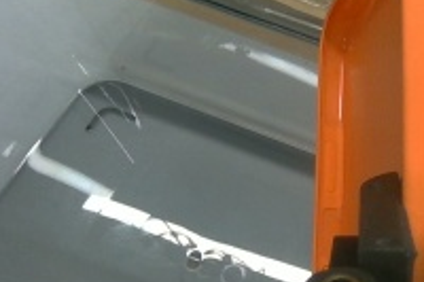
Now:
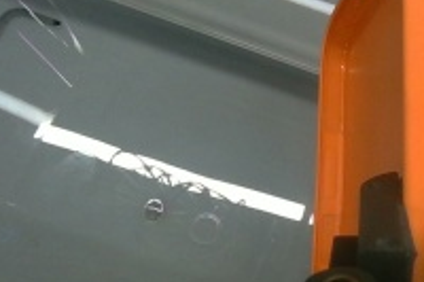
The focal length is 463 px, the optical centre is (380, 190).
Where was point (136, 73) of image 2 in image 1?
[190, 155]
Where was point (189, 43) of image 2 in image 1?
[231, 134]
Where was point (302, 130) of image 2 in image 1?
[312, 201]
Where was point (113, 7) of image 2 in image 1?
[176, 106]
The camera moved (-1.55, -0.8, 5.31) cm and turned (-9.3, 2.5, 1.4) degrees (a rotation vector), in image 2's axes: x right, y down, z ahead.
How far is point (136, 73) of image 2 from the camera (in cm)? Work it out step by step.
Match in image 1: (190, 155)
Lens distortion: small
With the camera's turn undone = (190, 155) rotated by (9.3, -2.5, -1.4) degrees = (159, 82)
Parallax in x = 159 - 136 = 23 px
Pixels from centre = 159 - 380 = -221 px
Depth = (focal length * move right - pixels from centre * move ahead) / parallax = (463 * (-1.55) - (-221) * 5.31) / 23 = (-717.65 - (-1173.51)) / 23 = 455.86 / 23 = 19.8 cm
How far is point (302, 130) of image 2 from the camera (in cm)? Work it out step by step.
Match in image 1: (312, 201)
Lens distortion: small
With the camera's turn undone = (312, 201) rotated by (9.3, -2.5, -1.4) degrees = (290, 127)
Parallax in x = 290 - 302 = -12 px
Pixels from centre = 290 - 380 = -90 px
Depth = (focal length * move right - pixels from centre * move ahead) / parallax = (463 * (-1.55) - (-90) * 5.31) / (-12) = (-717.65 - (-477.9)) / (-12) = -239.75 / (-12) = 20.0 cm
